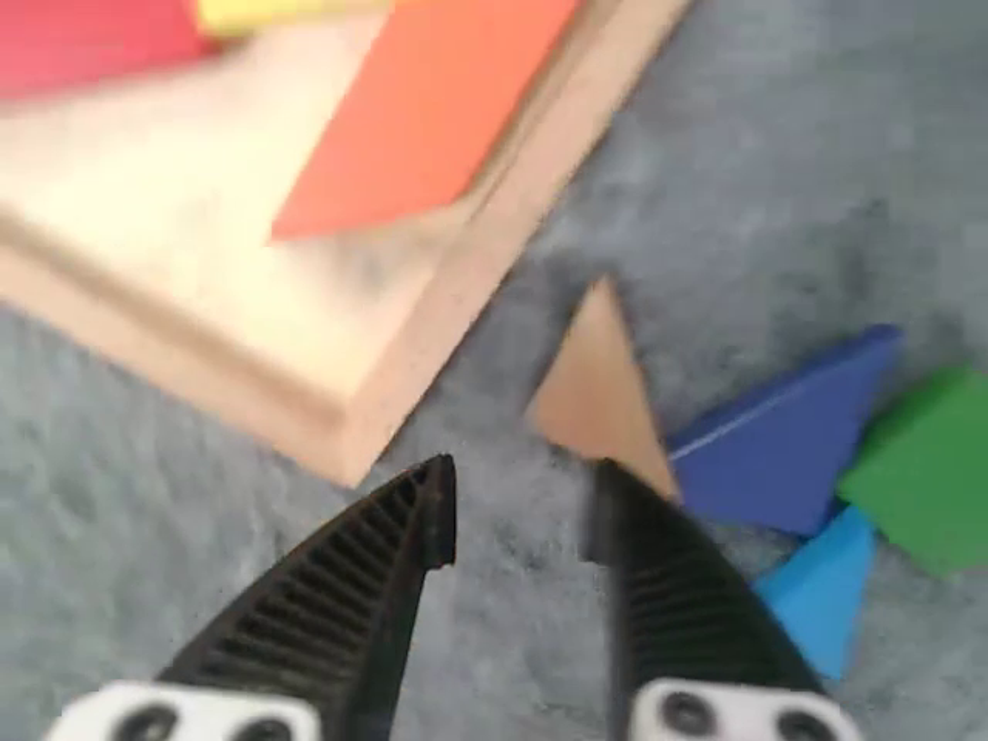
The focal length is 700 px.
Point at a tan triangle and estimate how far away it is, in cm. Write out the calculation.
Position in the image: (596, 395)
Endpoints: (532, 421), (644, 386)
Size in the image = √((644 - 532)² + (421 - 386)²) = 117 px
Physical size ≈ 2.4 cm
Depth = focal length × physical size / size in the image = 700 × 2.4 / 117 = 14.4 cm
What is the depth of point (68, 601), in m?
0.160
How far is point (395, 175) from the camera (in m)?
0.123
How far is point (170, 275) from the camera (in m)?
0.135
